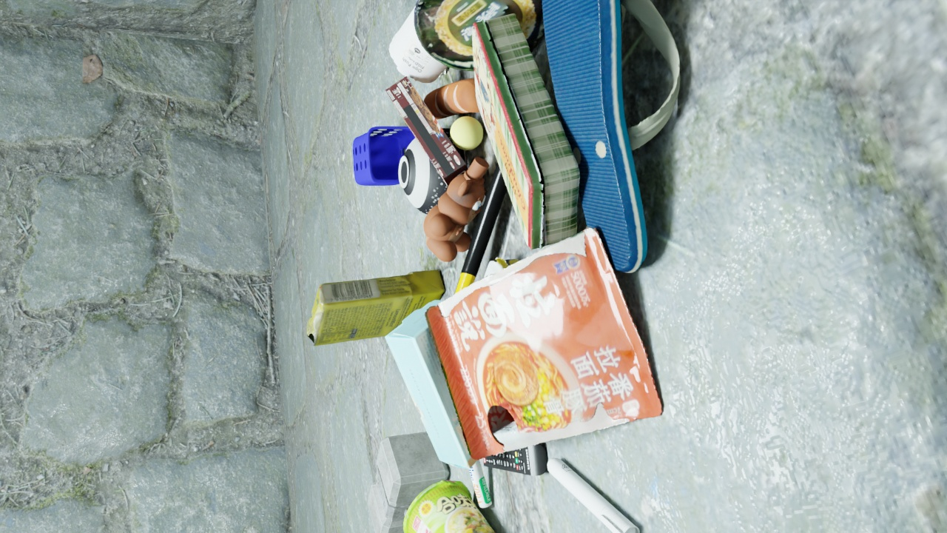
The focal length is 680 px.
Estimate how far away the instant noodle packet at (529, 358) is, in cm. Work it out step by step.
Endpoints: (545, 246), (604, 428)
Physical size ~ 17.7 cm
Size in pixels = sqrt((604 - 545)**2 + (428 - 246)**2) = 191 px
Distance from the camera = focal length * physical size / size in pixels = 680 * 17.7 / 191 = 63.0 cm
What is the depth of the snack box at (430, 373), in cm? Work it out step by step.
Endpoints: (429, 302), (464, 468)
Physical size ~ 18.6 cm
Size in pixels = sqrt((464 - 429)**2 + (468 - 302)**2) = 170 px
Distance from the camera = focal length * physical size / size in pixels = 680 * 18.6 / 170 = 74.4 cm
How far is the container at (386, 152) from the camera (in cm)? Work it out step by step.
Endpoints: (354, 138), (414, 138)
Physical size ~ 9.2 cm
Size in pixels = 414 - 354 = 60 px
Distance from the camera = focal length * physical size / size in pixels = 680 * 9.2 / 60 = 104.3 cm
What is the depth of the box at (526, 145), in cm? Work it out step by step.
Endpoints: (487, 20), (564, 239)
Physical size ~ 21.7 cm
Size in pixels = sqrt((564 - 487)**2 + (239 - 20)**2) = 232 px
Distance from the camera = focal length * physical size / size in pixels = 680 * 21.7 / 232 = 63.6 cm
